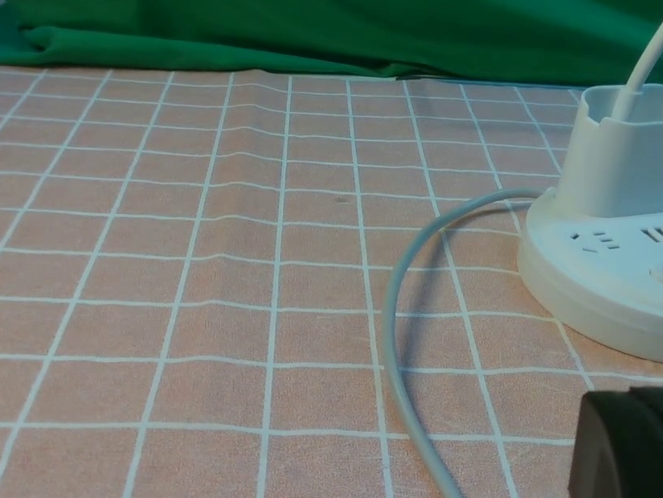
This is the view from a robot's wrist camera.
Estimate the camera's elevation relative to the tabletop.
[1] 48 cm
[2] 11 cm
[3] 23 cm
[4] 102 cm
3

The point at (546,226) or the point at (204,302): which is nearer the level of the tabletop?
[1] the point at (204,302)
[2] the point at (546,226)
1

